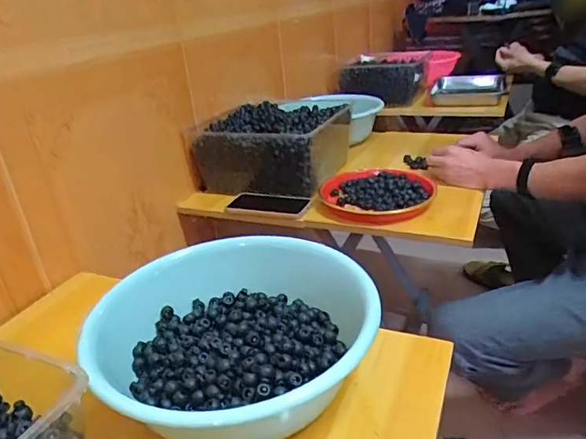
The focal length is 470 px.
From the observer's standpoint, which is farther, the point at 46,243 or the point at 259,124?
the point at 259,124

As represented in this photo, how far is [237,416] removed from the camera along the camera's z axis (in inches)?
14.29

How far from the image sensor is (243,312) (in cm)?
57.9

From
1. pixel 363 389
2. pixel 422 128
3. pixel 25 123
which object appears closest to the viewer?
pixel 363 389

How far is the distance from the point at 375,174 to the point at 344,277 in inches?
17.89

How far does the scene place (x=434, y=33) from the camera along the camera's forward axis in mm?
1934

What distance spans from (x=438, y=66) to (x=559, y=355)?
119.7cm

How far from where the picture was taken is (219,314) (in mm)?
582

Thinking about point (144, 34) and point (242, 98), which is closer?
point (144, 34)

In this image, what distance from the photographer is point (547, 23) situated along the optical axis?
7.123 ft

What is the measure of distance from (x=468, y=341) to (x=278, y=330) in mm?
399

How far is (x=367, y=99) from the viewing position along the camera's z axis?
124.1 centimetres

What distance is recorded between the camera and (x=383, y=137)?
1.24 meters

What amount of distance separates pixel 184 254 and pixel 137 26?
0.64 meters

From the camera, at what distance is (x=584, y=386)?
3.316 ft

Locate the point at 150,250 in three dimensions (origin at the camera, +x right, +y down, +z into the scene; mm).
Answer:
(-280, 60, 921)

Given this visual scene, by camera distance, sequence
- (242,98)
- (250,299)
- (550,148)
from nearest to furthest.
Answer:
1. (250,299)
2. (550,148)
3. (242,98)

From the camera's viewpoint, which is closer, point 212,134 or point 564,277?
point 564,277

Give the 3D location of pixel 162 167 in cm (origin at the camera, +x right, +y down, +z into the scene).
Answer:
(-26.1, -10.4, 93.8)

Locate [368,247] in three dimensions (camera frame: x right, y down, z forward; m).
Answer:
(0.228, 0.083, 1.431)

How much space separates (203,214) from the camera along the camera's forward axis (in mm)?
962

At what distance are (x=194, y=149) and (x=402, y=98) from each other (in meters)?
0.99

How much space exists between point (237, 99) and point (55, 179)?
0.71 meters
